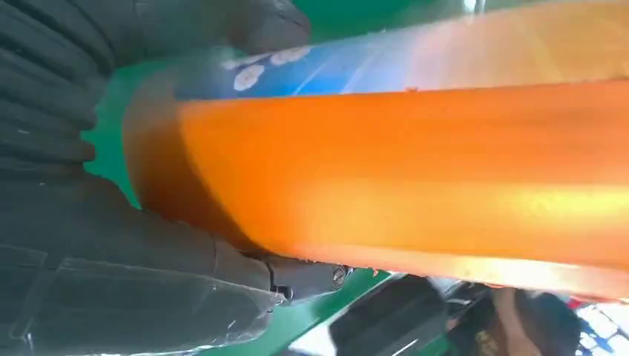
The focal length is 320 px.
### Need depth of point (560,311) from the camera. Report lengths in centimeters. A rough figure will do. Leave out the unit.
123

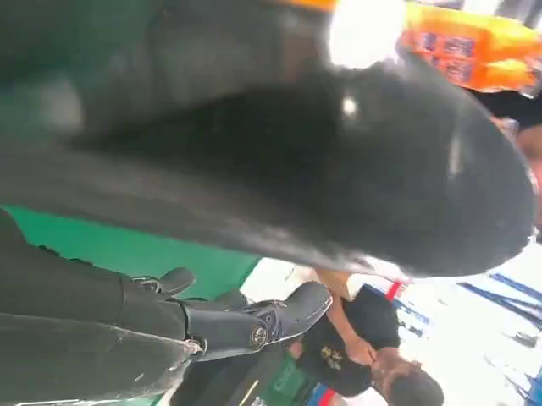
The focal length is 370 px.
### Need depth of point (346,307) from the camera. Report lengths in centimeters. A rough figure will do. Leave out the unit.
156

